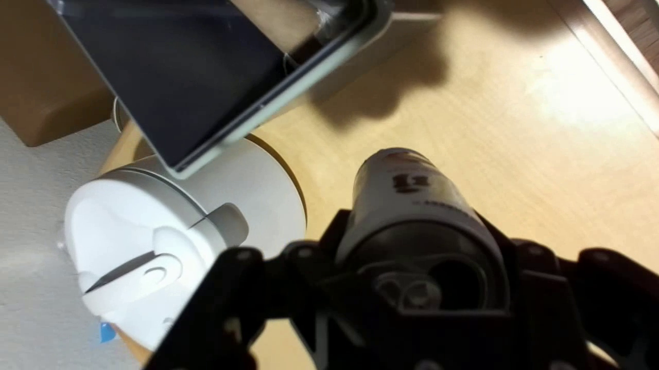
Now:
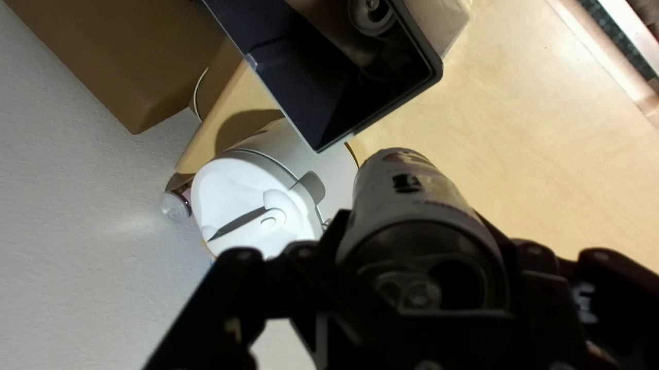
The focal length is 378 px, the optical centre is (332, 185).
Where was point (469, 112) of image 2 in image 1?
[441, 137]
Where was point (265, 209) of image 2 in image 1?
[154, 255]
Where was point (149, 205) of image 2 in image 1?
[41, 236]
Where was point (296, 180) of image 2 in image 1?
[204, 214]
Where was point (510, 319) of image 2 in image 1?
on the gripper
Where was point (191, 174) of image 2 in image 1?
hidden
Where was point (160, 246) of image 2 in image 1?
[47, 291]
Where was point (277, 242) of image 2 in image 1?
[165, 302]
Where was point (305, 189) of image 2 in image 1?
[215, 228]
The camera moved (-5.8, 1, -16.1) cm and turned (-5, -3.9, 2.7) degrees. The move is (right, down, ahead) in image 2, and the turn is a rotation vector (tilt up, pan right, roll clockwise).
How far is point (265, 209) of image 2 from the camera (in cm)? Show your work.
Same point in image 1: (154, 255)
Lens distortion: small
With the camera's turn undone = (154, 255) rotated by (5, 3.9, -2.7) degrees = (189, 227)
Disparity in x = 189 - 265 = -76 px
Pixels from centre = 189 - 332 = -143 px
Depth = (focal length * move right - pixels from centre * move ahead) / disparity = (378 * (-5.8) - (-143) * (-16.1)) / (-76) = (-2192.4 - 2302.3) / (-76) = -4494.7 / (-76) = 59.1 cm
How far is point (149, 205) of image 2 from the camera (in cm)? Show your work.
Same point in image 1: (41, 236)
Lens distortion: small
With the camera's turn undone = (41, 236) rotated by (5, 3.9, -2.7) degrees = (84, 213)
Disparity in x = 84 - 149 = -65 px
Pixels from centre = 84 - 332 = -248 px
Depth = (focal length * move right - pixels from centre * move ahead) / disparity = (378 * (-5.8) - (-248) * (-16.1)) / (-65) = (-2192.4 - 3992.8) / (-65) = -6185.2 / (-65) = 95.2 cm
